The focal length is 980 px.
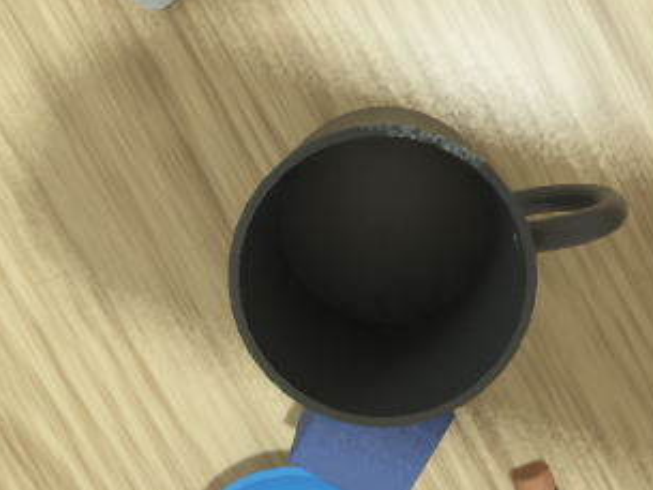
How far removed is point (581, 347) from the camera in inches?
15.10

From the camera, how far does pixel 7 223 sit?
0.39m

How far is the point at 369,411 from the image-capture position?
0.937 feet

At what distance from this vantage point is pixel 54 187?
385mm

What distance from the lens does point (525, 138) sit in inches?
14.55

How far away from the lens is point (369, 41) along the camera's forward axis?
0.37 metres

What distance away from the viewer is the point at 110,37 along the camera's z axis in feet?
1.22

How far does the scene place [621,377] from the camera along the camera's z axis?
385 millimetres
